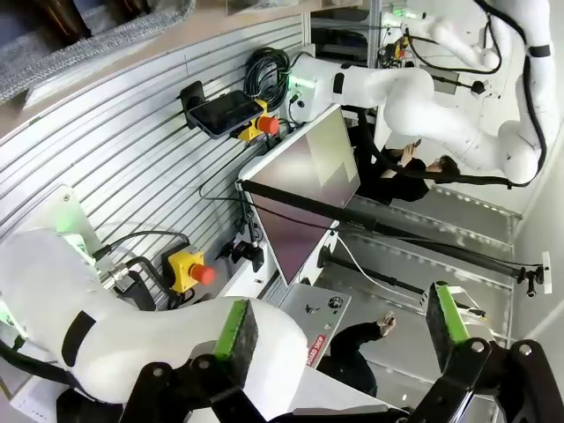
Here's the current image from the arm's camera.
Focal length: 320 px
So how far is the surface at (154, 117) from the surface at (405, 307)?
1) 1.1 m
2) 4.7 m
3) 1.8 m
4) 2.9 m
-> 4
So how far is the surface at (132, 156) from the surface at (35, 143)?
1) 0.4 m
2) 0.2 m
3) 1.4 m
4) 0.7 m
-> 2
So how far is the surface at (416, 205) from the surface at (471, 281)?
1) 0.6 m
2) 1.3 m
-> 2
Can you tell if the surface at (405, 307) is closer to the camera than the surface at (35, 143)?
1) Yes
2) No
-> 2
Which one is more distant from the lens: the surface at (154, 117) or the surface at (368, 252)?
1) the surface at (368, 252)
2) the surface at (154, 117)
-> 1
